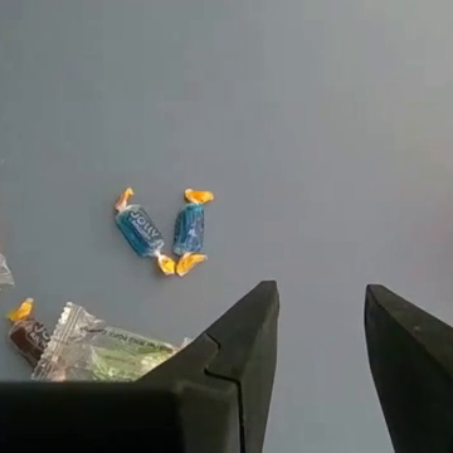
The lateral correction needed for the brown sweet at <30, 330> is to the left.
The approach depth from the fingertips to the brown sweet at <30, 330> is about 70 mm.
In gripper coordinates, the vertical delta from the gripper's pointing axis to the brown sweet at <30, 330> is 59 mm down.
